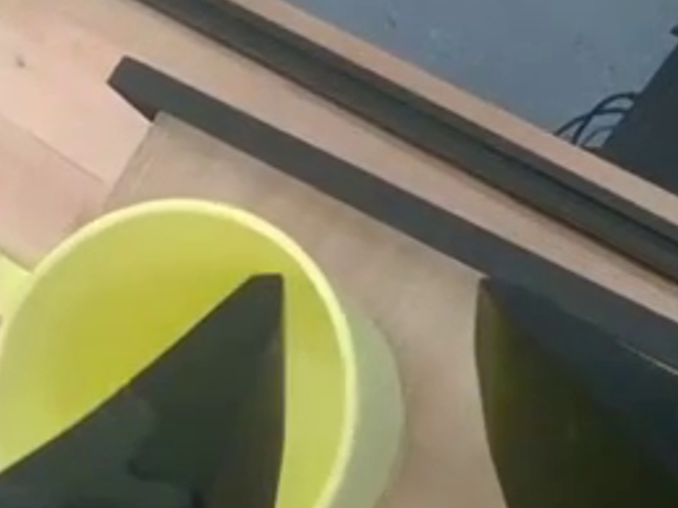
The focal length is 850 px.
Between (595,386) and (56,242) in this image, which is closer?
(595,386)

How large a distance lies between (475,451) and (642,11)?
4.020 ft

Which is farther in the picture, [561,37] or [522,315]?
[561,37]

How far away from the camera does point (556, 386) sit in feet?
0.27

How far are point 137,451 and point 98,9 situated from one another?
0.47 m

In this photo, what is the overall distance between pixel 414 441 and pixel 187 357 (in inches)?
6.96

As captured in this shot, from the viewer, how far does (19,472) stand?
2.39 inches

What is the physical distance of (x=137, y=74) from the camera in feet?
0.89

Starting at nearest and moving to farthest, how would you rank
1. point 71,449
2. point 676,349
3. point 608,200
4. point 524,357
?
point 71,449, point 524,357, point 676,349, point 608,200

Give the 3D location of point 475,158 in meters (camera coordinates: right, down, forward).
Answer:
(0.064, -0.046, 0.404)

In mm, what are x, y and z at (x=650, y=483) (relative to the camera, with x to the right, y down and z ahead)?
(24, 18, 69)

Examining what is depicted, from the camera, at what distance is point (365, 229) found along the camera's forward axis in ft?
0.87

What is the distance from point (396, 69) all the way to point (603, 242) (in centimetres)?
13.2

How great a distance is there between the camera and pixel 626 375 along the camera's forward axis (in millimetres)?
82

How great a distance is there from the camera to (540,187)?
39.4 centimetres

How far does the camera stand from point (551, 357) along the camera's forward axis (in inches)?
3.37

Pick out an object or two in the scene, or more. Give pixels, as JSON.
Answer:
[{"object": "yellow mug", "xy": [116, 357]}]

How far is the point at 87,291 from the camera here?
0.20 meters
